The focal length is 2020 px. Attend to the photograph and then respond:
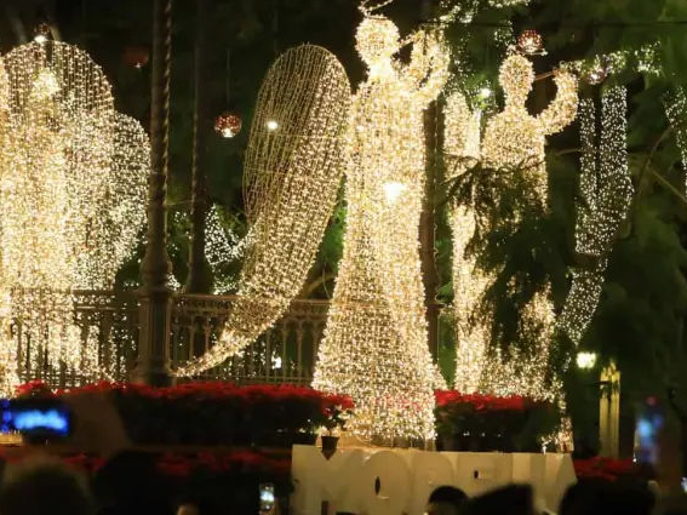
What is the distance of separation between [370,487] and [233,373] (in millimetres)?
5959

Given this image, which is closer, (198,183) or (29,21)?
(198,183)

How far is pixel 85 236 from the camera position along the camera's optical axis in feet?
88.3

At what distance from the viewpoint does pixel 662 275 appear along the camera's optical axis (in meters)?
24.7

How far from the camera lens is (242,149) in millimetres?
36060

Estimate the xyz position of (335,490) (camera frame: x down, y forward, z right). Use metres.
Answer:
(2.01, 17.43, -0.07)

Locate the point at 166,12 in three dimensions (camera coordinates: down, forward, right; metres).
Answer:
(-2.34, 19.26, -1.69)

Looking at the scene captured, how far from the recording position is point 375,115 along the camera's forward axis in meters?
20.6

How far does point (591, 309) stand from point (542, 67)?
8.55m

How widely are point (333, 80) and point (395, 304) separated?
7.81ft

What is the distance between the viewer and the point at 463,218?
80.1 ft

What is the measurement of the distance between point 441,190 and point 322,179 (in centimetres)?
134

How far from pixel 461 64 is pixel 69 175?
17.0 feet

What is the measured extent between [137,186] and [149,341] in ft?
34.4

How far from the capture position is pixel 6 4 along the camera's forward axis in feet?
115

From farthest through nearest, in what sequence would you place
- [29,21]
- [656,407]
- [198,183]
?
[29,21], [198,183], [656,407]

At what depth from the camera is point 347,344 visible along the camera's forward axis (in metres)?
20.9

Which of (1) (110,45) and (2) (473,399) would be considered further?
(1) (110,45)

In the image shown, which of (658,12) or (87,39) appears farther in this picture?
(87,39)

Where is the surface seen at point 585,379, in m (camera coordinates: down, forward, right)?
(1.55, 25.74, 3.06)

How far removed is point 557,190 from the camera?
78.6 ft

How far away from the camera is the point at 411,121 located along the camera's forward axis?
20.6 metres

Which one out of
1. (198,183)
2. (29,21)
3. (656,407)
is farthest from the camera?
(29,21)
